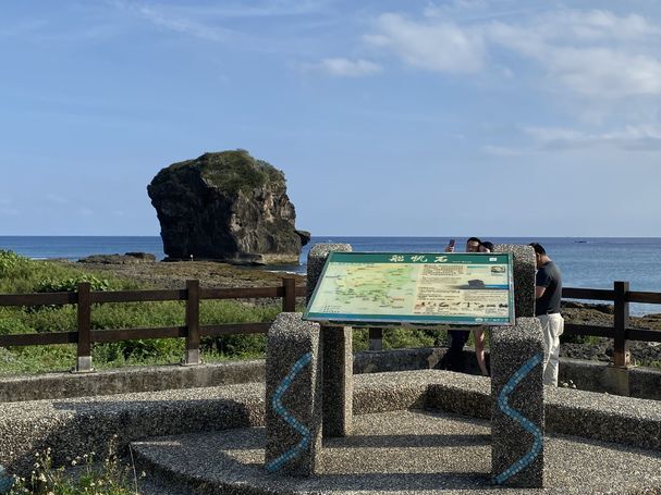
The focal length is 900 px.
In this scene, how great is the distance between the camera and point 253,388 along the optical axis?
840 centimetres

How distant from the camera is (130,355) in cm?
1471

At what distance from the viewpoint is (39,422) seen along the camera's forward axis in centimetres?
687

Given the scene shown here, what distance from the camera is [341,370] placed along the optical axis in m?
7.55

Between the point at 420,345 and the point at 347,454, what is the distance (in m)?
8.10

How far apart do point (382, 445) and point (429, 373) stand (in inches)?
85.0

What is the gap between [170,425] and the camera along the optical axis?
7392 mm

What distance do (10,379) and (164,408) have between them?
3.77 m

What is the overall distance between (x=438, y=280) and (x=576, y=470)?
5.71 ft

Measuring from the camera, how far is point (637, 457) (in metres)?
6.62

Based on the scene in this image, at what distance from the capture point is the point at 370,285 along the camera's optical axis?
6.99 m

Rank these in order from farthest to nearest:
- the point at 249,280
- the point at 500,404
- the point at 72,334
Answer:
1. the point at 249,280
2. the point at 72,334
3. the point at 500,404

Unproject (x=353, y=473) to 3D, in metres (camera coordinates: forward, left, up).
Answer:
(6.30, -0.16, -1.58)

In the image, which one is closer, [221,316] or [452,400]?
[452,400]

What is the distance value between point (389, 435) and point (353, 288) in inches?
56.5

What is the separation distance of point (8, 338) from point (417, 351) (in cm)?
526

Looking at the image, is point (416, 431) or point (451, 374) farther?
point (451, 374)

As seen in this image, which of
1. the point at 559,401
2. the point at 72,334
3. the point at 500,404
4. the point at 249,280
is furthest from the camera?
the point at 249,280

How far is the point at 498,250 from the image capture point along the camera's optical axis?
25.7 feet

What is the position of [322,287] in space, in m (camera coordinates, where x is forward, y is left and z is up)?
(7.08, 0.06, -0.32)

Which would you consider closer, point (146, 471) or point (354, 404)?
point (146, 471)

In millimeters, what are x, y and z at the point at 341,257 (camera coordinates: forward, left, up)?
(7488, -94, -83)

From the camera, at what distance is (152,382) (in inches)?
433
